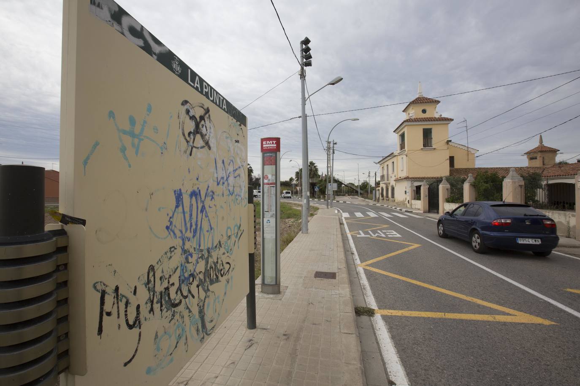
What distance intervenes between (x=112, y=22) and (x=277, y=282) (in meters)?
4.33

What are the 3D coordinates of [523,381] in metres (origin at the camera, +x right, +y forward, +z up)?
(2.27, 2.86, -1.83)

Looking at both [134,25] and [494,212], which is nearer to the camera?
[134,25]

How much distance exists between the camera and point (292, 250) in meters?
8.81

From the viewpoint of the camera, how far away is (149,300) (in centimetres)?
155

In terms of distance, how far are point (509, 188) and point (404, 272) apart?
11360 mm

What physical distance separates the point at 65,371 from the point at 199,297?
967 millimetres

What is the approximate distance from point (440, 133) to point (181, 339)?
36602 mm

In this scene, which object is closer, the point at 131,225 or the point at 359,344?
the point at 131,225

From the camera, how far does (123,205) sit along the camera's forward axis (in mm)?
1378

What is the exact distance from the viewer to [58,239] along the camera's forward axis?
104cm

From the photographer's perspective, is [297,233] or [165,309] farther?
[297,233]

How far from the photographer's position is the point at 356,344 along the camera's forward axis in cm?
329

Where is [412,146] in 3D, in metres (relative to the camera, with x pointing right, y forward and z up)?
(14.06, 33.88, 5.42)

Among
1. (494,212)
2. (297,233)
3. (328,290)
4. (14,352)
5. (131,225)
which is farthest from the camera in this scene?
(297,233)

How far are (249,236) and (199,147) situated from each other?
58.5 inches

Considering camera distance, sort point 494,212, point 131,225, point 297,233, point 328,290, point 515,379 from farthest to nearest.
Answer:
point 297,233 > point 494,212 > point 328,290 > point 515,379 > point 131,225

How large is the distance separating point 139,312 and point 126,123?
93 cm

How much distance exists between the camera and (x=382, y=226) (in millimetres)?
15148

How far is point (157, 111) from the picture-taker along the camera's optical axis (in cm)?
163

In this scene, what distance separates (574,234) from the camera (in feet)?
35.3

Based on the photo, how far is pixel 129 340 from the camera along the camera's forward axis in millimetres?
1405

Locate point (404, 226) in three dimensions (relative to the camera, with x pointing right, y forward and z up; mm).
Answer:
(5761, 14797, -1708)
